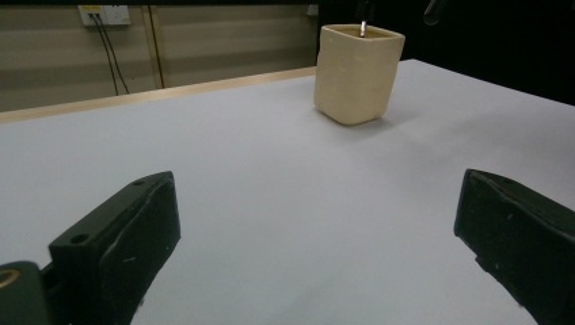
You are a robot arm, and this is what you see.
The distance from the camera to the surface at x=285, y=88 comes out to four hundred eighty-two millimetres.
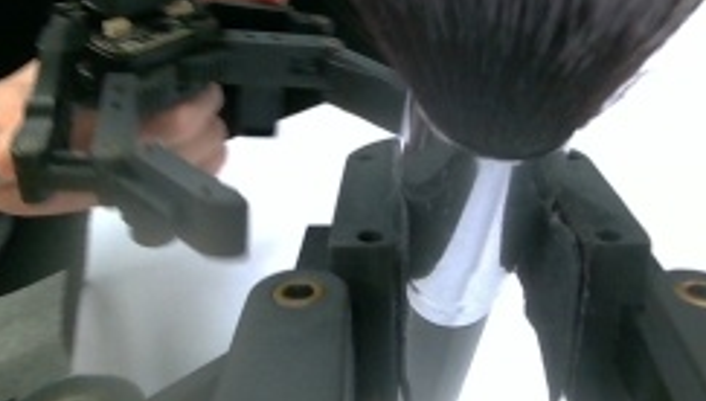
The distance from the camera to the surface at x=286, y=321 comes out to sixty-five millimetres.
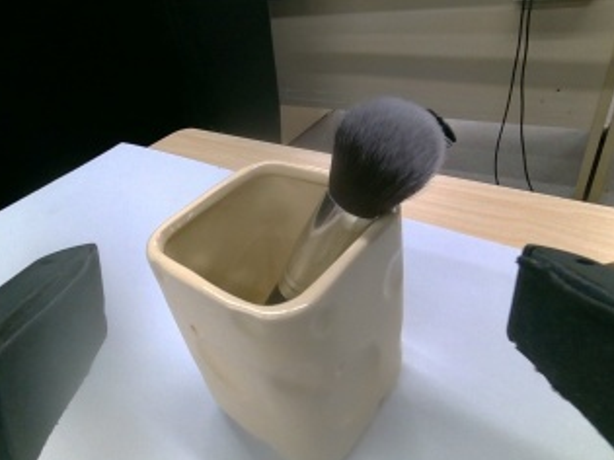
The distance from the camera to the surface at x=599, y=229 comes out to three hundred twenty-four millimetres.
